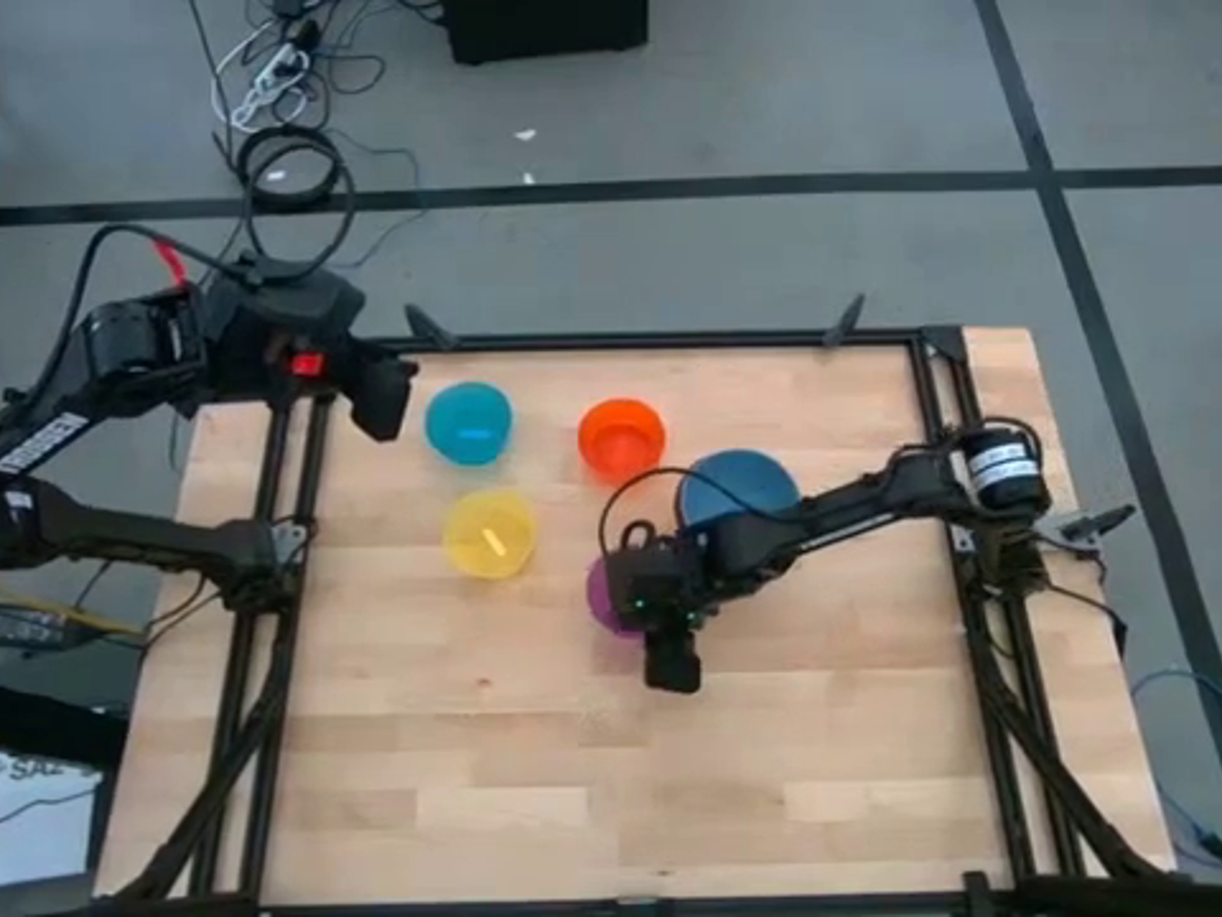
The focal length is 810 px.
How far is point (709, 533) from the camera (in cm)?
79.8
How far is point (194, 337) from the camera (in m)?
0.590
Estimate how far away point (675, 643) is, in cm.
90.6
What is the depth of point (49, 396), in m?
0.598
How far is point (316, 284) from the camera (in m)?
0.676
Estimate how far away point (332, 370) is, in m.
0.693
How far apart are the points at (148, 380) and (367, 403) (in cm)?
16.2
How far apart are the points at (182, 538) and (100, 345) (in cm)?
33.4
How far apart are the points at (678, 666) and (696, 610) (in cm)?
7.1
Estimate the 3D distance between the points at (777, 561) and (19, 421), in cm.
63.4
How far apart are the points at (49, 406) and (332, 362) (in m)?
0.204
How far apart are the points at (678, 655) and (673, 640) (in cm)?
2.0
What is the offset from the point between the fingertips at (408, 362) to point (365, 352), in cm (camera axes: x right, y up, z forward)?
-3.5, 0.7, -2.3
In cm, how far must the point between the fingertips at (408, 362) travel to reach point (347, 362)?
9.0
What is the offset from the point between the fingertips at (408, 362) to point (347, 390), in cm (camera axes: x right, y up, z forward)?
-3.4, -3.4, -7.9
